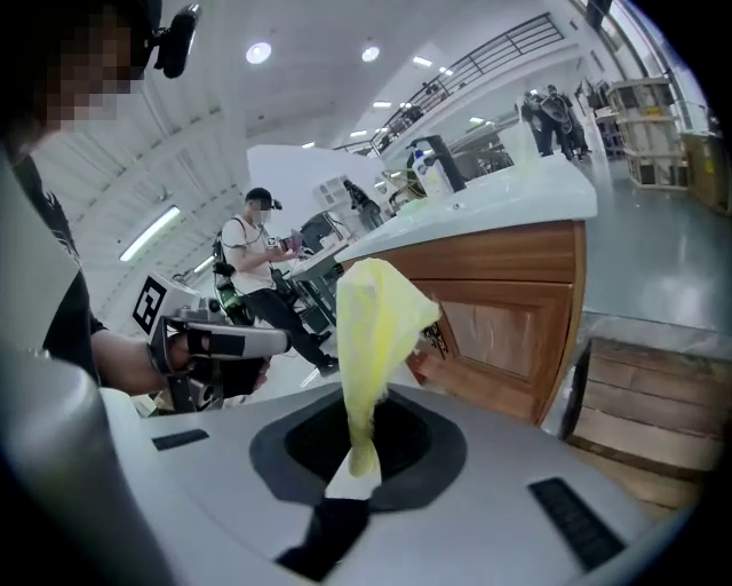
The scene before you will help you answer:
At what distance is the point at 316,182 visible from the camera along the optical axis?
3.31 meters

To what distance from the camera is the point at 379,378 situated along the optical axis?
87 mm

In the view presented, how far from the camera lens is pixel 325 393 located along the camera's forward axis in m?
0.09

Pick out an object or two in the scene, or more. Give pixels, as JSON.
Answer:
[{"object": "person", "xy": [256, 268]}]

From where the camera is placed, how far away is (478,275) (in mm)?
219

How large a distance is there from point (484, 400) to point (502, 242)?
2.009ft

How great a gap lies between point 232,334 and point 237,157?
3.15 meters

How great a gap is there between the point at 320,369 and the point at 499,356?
1284 millimetres

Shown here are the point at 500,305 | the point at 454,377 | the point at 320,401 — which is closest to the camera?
the point at 320,401

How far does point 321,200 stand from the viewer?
3472 mm

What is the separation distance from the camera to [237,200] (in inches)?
114.06

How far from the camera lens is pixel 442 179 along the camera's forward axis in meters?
0.43

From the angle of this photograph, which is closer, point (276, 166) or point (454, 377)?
point (454, 377)

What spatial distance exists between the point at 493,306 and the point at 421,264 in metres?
0.14

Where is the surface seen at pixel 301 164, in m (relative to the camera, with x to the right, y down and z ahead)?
(-1.357, -2.767, 3.019)

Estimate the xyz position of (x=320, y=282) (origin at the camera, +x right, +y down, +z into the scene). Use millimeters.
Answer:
(-331, -97, 1249)

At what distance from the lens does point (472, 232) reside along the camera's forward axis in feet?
0.62

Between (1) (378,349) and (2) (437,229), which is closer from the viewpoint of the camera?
(1) (378,349)
